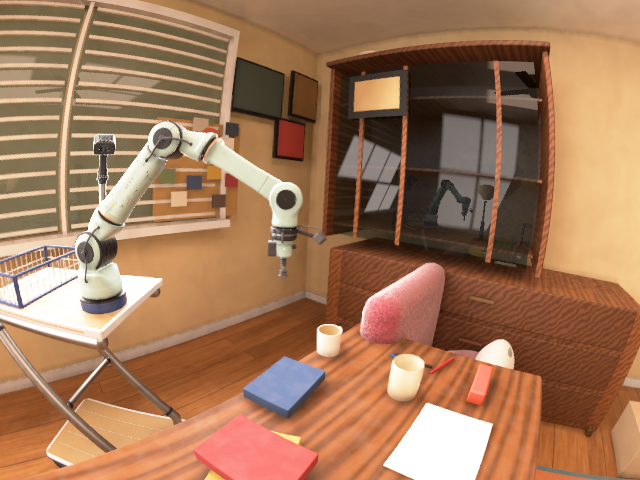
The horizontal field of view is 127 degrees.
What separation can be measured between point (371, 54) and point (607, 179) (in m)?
2.075

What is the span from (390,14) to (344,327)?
8.871 ft

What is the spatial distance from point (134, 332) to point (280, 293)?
1649mm

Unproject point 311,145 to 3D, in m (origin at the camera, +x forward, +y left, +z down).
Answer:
(3.154, 0.097, -1.074)

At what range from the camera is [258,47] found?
2306 millimetres

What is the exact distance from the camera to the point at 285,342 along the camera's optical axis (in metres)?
2.411

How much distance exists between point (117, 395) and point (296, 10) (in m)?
3.316

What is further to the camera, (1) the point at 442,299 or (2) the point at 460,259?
(2) the point at 460,259

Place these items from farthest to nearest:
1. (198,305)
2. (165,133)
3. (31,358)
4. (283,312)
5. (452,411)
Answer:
(283,312), (198,305), (31,358), (452,411), (165,133)

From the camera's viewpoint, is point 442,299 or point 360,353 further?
point 442,299

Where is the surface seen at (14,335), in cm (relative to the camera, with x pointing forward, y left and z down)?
(107.0, 206.3, 64.5)

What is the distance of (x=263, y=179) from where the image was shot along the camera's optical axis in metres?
0.727

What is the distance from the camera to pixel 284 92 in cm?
268.8

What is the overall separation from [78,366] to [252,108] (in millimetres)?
2554

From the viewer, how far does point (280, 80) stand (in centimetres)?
247.6

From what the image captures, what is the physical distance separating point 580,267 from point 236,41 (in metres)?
3.412

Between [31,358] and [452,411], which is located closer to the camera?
[452,411]

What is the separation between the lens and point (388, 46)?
94.66 inches

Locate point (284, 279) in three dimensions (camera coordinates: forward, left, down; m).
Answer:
(3.169, 0.395, 0.439)

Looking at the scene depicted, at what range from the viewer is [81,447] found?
798 mm

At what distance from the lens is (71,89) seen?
1.144 meters

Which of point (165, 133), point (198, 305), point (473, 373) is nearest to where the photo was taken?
point (165, 133)

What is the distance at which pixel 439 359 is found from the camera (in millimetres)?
971
